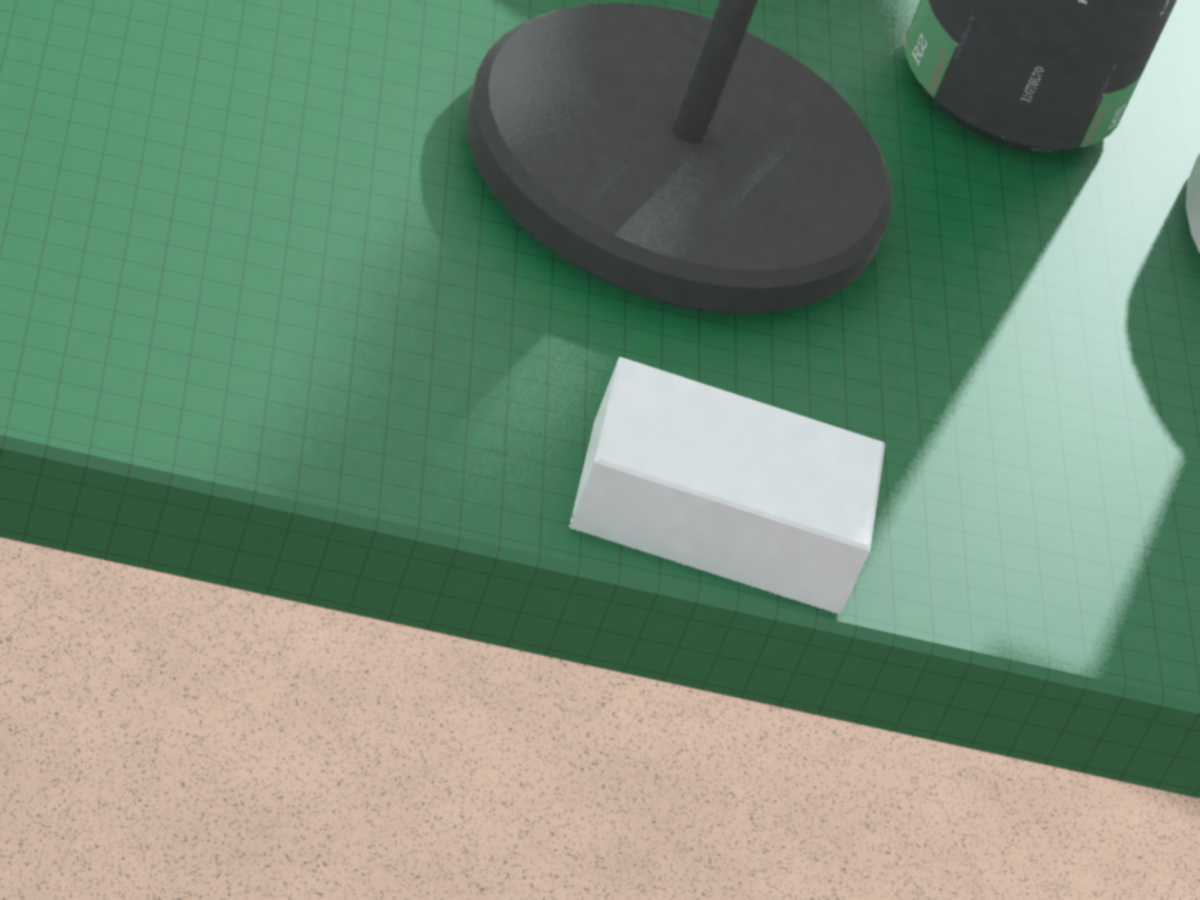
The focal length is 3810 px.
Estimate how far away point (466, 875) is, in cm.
205.5
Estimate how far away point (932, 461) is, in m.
0.903
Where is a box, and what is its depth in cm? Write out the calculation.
Location: (729, 486)
Opposite edges: (590, 441), (872, 531)
Size in the image = sqrt((872 - 590)**2 + (531 - 441)**2) = 296 px
Physical size ~ 6.6 cm
Depth = focal length * physical size / size in the image = 3810 * 6.6 / 296 = 85.0 cm
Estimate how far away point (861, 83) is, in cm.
101.1
